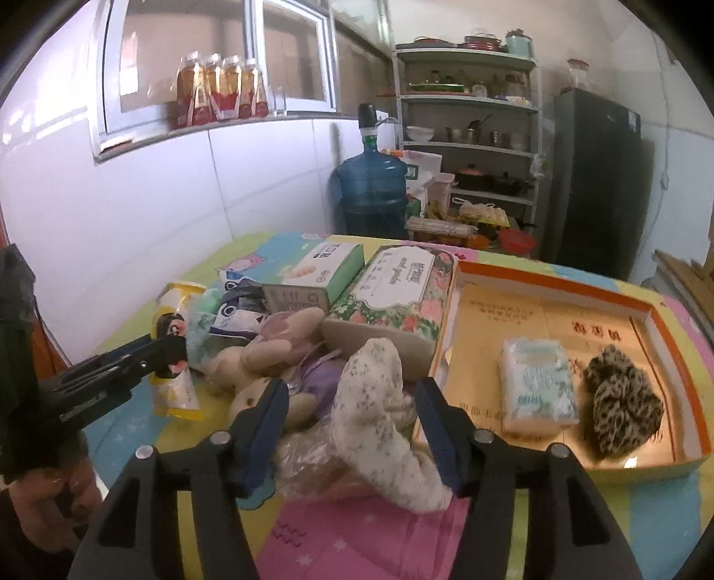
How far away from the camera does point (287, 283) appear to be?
0.734ft

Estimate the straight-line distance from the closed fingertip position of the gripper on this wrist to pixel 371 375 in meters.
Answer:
0.016

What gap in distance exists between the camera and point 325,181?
2.980ft

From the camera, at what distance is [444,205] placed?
1.309m

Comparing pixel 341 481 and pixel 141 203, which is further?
pixel 141 203

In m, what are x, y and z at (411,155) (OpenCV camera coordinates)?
(0.275, -0.753, 1.148)

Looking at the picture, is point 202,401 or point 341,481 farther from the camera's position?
point 202,401

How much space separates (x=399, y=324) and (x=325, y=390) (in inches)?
2.58

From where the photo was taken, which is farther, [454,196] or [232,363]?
[454,196]

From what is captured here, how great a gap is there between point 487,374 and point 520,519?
0.121m

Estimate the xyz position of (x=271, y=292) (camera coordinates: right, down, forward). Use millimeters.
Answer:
(-72, -17, 234)

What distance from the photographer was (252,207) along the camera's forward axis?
612 millimetres

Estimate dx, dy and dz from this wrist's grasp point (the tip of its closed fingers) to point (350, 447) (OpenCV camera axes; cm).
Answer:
(-0.3, 2.6, -1.4)

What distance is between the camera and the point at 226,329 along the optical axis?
21.5 centimetres

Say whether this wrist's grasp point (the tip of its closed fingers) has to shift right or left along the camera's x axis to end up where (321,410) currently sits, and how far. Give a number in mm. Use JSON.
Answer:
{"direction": "left", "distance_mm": 21}

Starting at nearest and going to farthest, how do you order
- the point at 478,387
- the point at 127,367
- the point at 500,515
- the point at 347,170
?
the point at 500,515, the point at 127,367, the point at 478,387, the point at 347,170

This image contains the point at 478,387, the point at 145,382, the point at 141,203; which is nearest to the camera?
the point at 478,387

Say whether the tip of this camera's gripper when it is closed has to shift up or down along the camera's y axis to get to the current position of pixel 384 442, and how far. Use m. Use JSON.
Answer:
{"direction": "down", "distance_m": 0.025}

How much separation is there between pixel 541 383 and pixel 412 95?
6.450 ft

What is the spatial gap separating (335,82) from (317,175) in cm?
58.0

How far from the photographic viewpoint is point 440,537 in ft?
0.365

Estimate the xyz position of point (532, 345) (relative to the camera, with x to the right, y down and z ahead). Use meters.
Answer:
(0.140, 0.026, 0.182)

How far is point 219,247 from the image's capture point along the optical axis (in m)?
0.539

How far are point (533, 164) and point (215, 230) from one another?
1.851 m

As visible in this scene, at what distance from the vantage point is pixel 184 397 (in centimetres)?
16.8

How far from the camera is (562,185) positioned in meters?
1.300

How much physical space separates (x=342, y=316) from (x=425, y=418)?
111 millimetres
